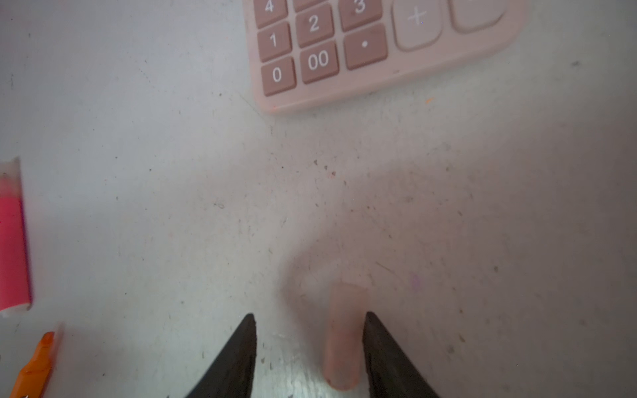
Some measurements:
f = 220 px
Q: How much farther away does the point at (88,31) sit than the point at (557,316)? Tell me briefly.
A: By about 12.3 centimeters.
Q: i need the depth for the pale pink cap at (344,337)
Tell me briefly.
A: Somewhere near 10.2 centimeters.
Q: Give an estimate of the distance between the pale pink cap at (344,337) and the point at (88,31). Answer in a sentence.
A: It comes to 31.2 centimeters.
Q: What's the range from the camera to the point at (456,209)? Tell me briefly.
A: About 9.4 centimeters.
Q: how far is the point at (557,316) from the point at (334,331) in real life
Tell me briefly.
A: 8.3 centimeters
Q: Estimate how far from the lens the point at (371,328) is. Tell me briefly.
A: Roughly 8.2 centimeters.
Q: Distance of the point at (452,280) from the lens? Answer in a sentence.
A: It's about 9.1 centimeters away.
Q: How much distance separates the camera from the point at (337,258)? Tell me briefly.
A: Maybe 10.7 centimeters.
